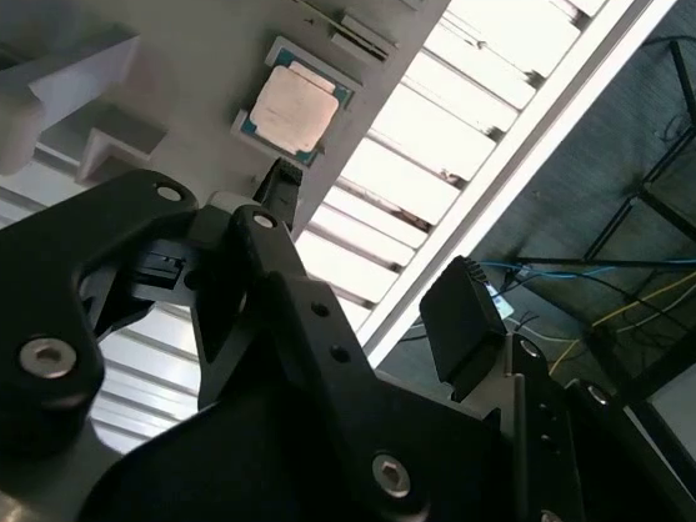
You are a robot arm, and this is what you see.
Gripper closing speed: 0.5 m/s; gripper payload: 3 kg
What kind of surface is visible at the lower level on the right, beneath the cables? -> A dark grey floor
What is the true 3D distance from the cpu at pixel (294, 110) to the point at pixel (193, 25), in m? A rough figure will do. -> 0.07m
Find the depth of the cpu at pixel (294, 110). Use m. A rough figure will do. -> 0.29m
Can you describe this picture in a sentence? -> A black robotic gripper reaches over a pale surface holding a small square chip with a metallic top, with bright slats beside it and cables on the floor below.
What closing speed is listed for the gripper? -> 0.5 m/s
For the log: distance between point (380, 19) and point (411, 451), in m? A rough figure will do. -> 0.27m
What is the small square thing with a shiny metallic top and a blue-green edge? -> It looks like a computer processor chip.
